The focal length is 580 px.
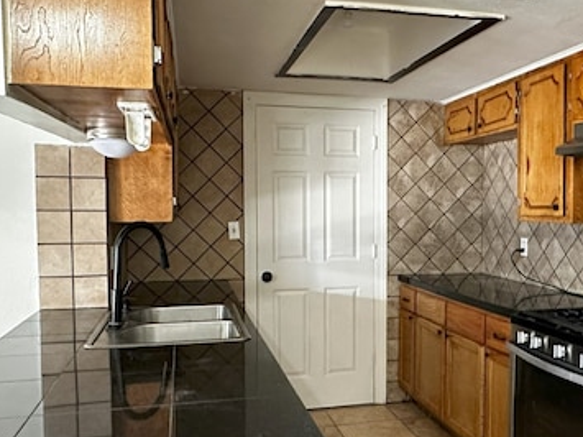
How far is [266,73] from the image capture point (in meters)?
3.24

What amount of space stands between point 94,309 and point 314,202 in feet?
5.54

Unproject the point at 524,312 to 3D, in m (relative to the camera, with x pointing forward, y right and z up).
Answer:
(2.36, 1.00, -0.40)

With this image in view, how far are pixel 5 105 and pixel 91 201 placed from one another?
1.11 m

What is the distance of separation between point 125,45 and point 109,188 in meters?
1.42

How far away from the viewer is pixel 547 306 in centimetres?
255

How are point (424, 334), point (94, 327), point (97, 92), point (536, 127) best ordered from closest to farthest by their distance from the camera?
point (97, 92) → point (94, 327) → point (536, 127) → point (424, 334)

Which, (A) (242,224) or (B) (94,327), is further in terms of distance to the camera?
(A) (242,224)

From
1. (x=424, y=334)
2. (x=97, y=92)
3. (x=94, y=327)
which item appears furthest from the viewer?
(x=424, y=334)

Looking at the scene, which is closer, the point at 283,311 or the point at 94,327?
the point at 94,327

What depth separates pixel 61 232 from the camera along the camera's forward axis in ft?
8.50

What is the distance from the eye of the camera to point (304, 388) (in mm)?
3834

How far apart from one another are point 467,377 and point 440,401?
40 cm

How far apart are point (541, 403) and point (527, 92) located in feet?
5.09

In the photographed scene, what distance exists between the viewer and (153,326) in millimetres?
2469

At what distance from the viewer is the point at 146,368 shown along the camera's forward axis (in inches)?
65.7

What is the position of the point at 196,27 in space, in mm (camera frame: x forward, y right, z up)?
(2449, -383, 783)

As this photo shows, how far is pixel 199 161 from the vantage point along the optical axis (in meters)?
3.70

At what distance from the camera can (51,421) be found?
1.26 m

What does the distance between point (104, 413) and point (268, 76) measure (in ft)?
7.79

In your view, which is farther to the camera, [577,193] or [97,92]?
[577,193]

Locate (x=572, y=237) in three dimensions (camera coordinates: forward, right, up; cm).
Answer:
(299, 152, -10)

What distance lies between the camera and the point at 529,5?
2.03m
